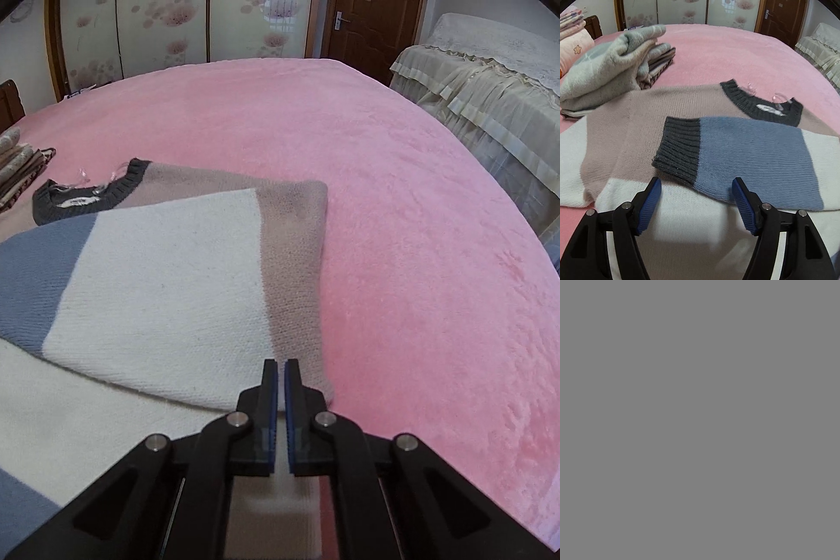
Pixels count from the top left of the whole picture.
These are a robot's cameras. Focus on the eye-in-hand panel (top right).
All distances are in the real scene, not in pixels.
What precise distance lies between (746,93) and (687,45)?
364 mm

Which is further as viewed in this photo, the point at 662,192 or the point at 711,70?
the point at 711,70

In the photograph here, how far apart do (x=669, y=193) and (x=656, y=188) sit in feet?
0.079

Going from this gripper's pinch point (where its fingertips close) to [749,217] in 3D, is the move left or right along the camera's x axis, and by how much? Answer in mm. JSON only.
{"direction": "right", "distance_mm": 38}

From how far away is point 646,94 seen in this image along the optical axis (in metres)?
0.181

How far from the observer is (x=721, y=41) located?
482 millimetres

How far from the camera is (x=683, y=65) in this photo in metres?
0.297

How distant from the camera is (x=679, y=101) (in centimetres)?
18.6

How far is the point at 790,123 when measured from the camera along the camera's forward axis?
193 millimetres

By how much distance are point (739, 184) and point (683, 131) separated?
90 mm

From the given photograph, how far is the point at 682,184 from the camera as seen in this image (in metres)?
0.128

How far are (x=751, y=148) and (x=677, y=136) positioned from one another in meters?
0.090

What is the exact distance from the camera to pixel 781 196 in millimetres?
114

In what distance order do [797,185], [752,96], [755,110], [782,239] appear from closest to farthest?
[782,239] → [797,185] → [755,110] → [752,96]

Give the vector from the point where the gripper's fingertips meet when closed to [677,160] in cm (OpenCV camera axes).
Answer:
(-1.8, -2.1, 0.2)

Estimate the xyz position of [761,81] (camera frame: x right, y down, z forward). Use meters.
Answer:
(0.146, -0.138, 0.268)

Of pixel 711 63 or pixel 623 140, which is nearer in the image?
pixel 623 140

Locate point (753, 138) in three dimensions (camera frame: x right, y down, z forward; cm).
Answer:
(6.9, -0.3, 16.0)

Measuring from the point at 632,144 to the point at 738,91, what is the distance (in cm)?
18.2

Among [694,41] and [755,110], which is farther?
[694,41]

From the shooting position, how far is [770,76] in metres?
0.294

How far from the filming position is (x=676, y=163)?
128 mm

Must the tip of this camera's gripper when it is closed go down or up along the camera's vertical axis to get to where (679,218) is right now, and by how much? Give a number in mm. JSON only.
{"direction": "down", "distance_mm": 33}

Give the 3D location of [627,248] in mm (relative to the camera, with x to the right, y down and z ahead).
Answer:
(-33, 49, 38)

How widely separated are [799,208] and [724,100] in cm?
18.2

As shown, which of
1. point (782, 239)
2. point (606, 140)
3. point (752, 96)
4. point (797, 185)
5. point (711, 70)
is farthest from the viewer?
point (711, 70)

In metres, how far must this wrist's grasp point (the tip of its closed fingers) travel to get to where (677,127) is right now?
0.067
